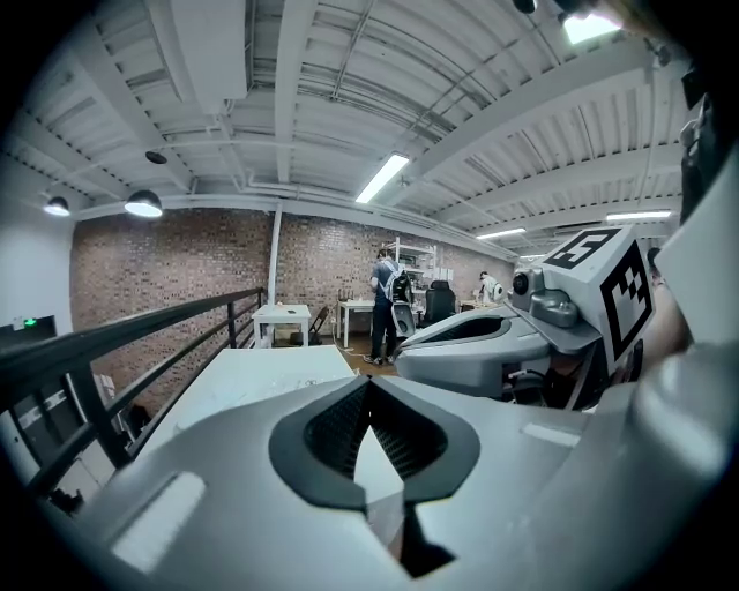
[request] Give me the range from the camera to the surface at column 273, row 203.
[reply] Approx. 2639mm
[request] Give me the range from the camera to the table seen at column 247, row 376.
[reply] Approx. 530mm
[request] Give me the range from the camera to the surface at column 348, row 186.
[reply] Approx. 2892mm
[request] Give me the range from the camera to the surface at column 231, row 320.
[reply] Approx. 1306mm
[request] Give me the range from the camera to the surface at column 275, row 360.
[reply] Approx. 689mm
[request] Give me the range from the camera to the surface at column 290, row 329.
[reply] Approx. 2834mm
